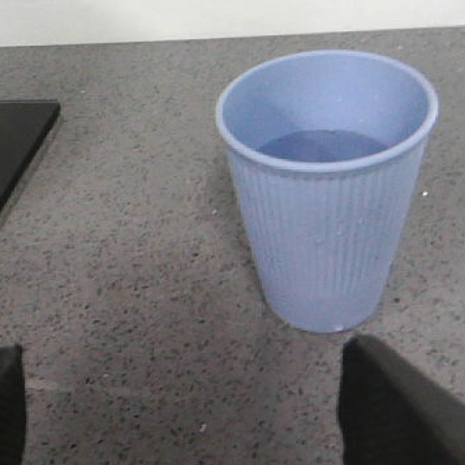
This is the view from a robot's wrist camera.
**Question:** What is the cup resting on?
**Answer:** The cup is on a speckled grey surface.

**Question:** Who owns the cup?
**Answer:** Can't tell from the photo.

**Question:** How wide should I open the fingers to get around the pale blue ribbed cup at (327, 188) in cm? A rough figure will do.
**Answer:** 7 centimetres

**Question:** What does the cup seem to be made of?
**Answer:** It seems to be made of plastic.

